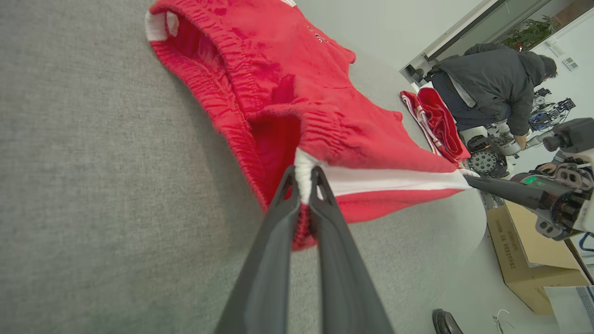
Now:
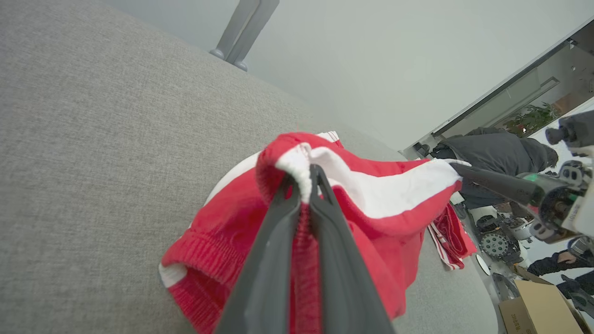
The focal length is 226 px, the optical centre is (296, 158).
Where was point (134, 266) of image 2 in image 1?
[124, 146]
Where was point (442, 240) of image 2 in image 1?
[438, 144]
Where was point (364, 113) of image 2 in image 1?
[356, 30]
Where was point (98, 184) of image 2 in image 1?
[64, 67]
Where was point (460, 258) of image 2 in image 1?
[455, 158]
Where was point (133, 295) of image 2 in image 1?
[129, 172]
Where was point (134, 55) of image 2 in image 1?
out of view
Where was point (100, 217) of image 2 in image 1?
[74, 99]
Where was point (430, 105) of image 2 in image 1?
[427, 16]
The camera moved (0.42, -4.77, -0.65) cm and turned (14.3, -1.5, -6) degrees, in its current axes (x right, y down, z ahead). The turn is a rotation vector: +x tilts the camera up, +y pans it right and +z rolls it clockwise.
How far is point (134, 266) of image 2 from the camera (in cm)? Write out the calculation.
Same point in image 1: (124, 146)
Lens distortion: small
Corrected for the turn = (124, 146) rotated by (-14.3, 1.5, 6) degrees = (131, 185)
Shift in y = 185 - 266 = -81 px
Pixels from centre = 185 - 158 = 27 px
Depth = (focal length * move down - pixels from centre * move ahead) / shift = (226 * (-4.77) - 27 * (-0.65)) / (-81) = (-1078.02 - (-17.55)) / (-81) = -1060.47 / (-81) = 13.1 cm
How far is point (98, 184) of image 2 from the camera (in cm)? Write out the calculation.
Same point in image 1: (64, 67)
Lens distortion: too large to triangulate
Depth by eye ≈ 13.5 cm
